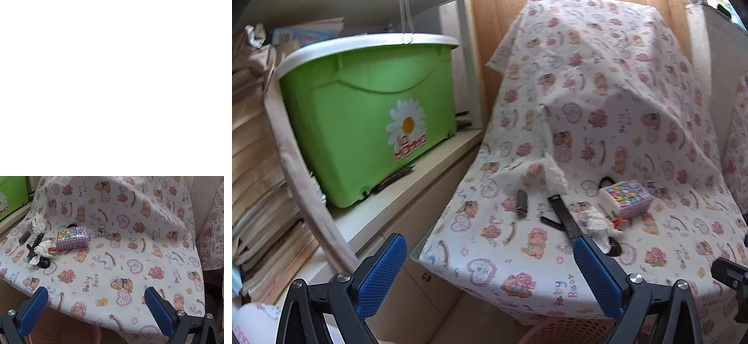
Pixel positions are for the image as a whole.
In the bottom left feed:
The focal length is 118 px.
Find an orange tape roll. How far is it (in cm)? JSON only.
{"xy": [53, 250], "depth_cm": 23.3}
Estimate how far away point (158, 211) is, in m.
0.24
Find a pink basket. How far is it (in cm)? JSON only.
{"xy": [64, 341], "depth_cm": 42.1}
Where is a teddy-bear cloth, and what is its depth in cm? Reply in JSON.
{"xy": [116, 258], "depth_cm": 23.2}
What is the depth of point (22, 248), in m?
0.27
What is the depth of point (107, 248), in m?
0.26
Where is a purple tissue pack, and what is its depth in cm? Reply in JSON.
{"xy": [72, 237], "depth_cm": 24.3}
